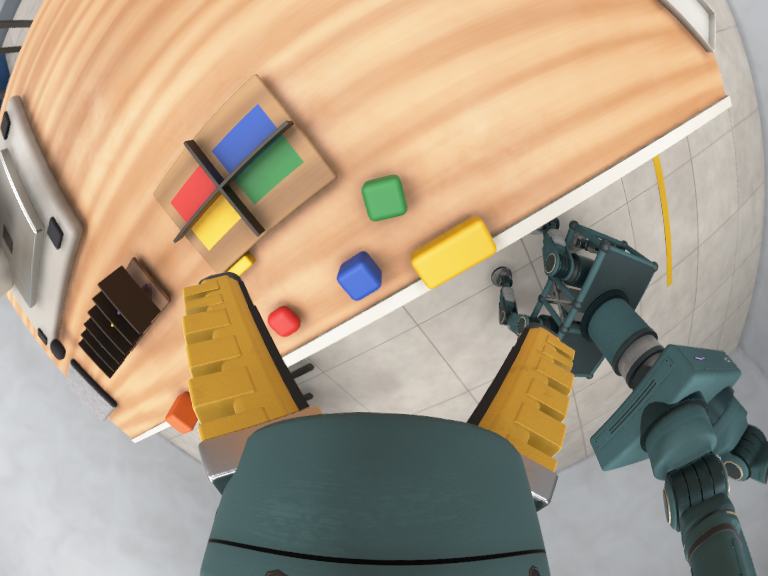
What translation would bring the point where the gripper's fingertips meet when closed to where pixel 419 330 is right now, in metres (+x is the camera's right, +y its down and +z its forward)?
(0.170, 0.186, 1.282)

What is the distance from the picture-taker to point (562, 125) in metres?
0.275

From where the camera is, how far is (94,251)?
36.6 cm

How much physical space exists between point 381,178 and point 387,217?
4.3 centimetres

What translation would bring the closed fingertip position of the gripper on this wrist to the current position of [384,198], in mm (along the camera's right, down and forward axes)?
(1, -111, 182)

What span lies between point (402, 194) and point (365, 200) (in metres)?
0.040

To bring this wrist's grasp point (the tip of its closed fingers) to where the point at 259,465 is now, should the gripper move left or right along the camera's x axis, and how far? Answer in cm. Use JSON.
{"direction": "left", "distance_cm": 2.0}

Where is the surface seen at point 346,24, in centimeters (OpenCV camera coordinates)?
(-4.1, -28.5, 22.9)

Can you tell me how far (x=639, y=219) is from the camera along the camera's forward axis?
105.8 cm

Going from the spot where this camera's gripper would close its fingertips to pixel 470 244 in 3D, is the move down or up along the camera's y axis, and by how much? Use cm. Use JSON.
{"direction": "up", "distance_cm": 6.7}

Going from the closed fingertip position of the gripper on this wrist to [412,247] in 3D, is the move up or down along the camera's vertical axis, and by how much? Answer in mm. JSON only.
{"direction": "up", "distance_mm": 68}

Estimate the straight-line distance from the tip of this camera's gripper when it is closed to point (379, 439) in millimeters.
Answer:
78

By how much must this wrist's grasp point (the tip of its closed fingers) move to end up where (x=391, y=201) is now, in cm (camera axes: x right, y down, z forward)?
(0.8, -10.8, 18.3)

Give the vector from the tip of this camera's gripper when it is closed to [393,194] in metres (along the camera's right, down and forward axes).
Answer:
(0.010, -0.114, 0.180)

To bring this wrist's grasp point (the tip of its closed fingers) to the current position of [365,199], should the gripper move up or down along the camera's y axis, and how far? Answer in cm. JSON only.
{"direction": "up", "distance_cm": 11.0}

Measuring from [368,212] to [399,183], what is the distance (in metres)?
0.046

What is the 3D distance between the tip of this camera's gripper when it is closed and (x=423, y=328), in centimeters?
130.2

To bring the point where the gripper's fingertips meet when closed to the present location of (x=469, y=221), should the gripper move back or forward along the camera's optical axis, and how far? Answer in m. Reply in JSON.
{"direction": "forward", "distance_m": 0.211}

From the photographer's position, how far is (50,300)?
38.3 centimetres

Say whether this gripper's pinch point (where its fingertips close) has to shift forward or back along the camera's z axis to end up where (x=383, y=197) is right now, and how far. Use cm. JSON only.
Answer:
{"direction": "forward", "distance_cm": 18.1}
